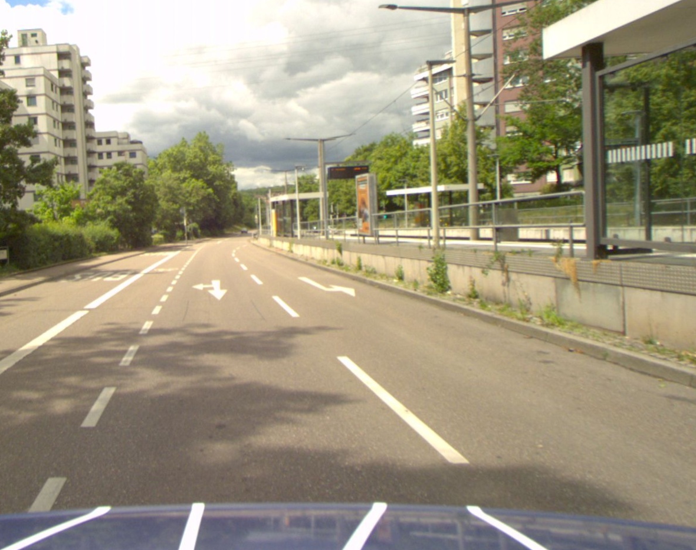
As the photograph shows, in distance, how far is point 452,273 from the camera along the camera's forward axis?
38.1 feet

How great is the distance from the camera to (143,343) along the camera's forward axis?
7.69 m

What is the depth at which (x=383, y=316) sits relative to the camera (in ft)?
34.1

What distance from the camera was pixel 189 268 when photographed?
75.3 feet

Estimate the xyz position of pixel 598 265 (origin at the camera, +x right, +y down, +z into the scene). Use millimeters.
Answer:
(2927, -158, 7864)

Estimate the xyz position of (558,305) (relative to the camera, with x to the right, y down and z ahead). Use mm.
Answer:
(2713, 389, 8619)

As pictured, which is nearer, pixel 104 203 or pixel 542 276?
pixel 542 276

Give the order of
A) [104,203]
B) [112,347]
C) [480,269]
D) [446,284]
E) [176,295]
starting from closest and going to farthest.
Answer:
[112,347]
[480,269]
[446,284]
[176,295]
[104,203]

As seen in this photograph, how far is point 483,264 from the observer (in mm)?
10447

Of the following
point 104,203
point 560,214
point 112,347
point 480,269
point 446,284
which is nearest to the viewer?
point 112,347

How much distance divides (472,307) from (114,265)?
20.0 m

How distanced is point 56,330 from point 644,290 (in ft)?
27.5

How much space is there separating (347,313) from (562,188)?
49261mm

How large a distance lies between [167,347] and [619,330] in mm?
5646

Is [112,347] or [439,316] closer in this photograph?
[112,347]

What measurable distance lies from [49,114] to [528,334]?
7747 cm

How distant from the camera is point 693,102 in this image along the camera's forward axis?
3142 cm

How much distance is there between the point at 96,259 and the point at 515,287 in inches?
1024

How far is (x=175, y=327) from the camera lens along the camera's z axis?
29.4 feet

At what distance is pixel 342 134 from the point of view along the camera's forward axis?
5071 cm

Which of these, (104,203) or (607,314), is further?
(104,203)

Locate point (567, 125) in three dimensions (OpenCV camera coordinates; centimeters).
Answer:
(1615, -1189, 4779)

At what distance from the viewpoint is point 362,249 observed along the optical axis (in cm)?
1749
